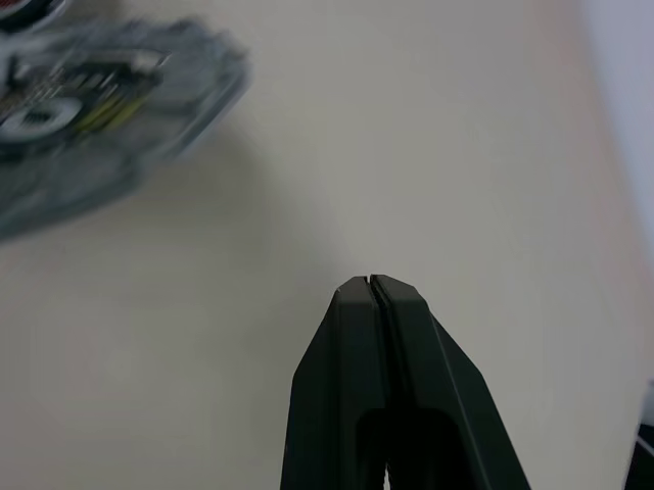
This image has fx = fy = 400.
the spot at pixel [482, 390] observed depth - 6.3 centimetres
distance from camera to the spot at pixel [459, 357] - 6.8 centimetres
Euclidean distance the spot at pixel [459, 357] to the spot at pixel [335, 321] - 2.2 centimetres
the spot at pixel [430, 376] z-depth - 6.2 centimetres
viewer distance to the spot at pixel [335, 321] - 7.3 centimetres
